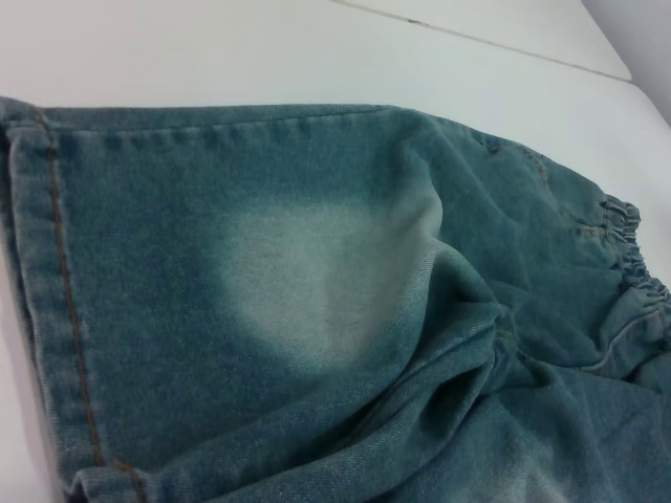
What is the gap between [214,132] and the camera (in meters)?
0.314

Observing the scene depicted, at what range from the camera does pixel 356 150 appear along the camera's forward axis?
1.217ft

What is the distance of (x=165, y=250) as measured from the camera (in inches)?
10.36

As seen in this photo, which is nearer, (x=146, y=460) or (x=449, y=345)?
(x=146, y=460)

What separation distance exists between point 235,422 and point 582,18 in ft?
2.601

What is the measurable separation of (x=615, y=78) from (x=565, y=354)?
547 millimetres

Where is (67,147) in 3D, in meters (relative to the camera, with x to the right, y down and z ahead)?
(-0.105, -0.044, 0.260)

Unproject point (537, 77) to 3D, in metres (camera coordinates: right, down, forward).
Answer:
(0.203, -0.173, 0.626)

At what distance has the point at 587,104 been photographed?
0.668m

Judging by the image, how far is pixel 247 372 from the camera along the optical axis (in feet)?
0.839

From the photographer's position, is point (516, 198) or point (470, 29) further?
point (470, 29)

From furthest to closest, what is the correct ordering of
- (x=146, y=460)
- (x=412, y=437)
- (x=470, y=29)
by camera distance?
1. (x=470, y=29)
2. (x=412, y=437)
3. (x=146, y=460)

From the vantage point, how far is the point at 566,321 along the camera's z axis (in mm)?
372

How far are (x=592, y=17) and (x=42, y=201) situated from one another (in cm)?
85.6

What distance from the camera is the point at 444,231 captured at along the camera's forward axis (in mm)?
369

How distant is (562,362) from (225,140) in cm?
21.6

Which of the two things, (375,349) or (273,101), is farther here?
(273,101)

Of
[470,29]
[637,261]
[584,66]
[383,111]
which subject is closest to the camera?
[383,111]

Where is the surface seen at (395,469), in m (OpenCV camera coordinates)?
(0.026, 0.083, 0.248)

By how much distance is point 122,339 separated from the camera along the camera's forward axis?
0.232m

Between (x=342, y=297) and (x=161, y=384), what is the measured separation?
0.344 ft

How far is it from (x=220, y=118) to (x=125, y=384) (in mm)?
150

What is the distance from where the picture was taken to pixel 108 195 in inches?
10.28
